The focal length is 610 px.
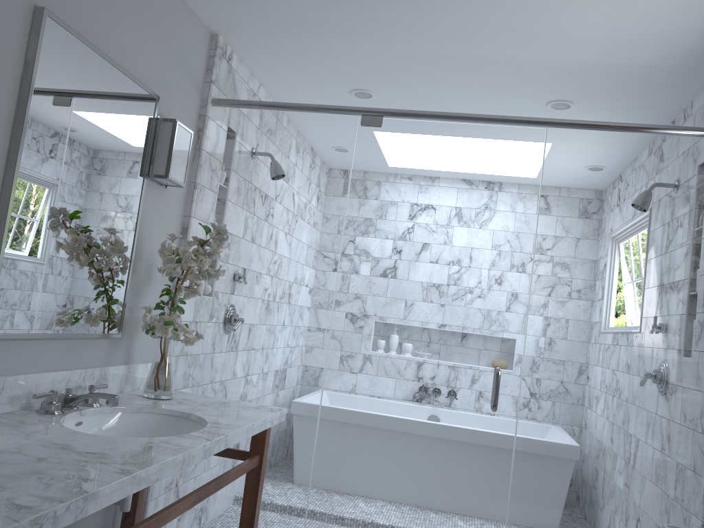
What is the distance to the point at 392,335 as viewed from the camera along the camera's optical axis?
6791 mm

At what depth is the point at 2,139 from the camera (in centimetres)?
172

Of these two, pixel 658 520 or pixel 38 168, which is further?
pixel 658 520

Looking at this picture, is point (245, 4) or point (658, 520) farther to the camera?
point (658, 520)

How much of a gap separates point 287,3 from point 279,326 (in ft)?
14.1

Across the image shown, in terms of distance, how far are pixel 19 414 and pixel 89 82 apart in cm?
108

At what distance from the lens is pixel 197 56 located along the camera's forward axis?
9.19ft

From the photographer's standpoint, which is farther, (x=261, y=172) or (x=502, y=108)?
(x=261, y=172)

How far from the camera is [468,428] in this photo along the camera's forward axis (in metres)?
5.49

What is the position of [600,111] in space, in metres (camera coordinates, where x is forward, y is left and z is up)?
(3.25, -1.32, 0.82)

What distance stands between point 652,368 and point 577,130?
284 centimetres

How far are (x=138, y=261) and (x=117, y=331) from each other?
30cm

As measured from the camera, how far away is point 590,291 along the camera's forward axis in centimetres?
695

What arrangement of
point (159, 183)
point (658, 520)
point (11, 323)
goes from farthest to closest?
point (658, 520) → point (159, 183) → point (11, 323)

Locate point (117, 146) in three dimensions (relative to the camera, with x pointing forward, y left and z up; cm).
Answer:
(222, 85, 43)

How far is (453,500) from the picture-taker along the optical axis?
5311 mm

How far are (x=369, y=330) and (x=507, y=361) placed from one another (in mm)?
1535

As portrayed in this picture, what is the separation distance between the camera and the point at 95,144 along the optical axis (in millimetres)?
2092

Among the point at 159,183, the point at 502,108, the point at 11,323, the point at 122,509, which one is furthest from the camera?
the point at 502,108

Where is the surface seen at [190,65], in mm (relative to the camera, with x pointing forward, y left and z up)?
(2745, 726, 893)

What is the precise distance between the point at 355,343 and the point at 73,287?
16.1 feet

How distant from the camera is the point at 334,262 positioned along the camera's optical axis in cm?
739

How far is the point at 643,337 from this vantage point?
5.60 metres
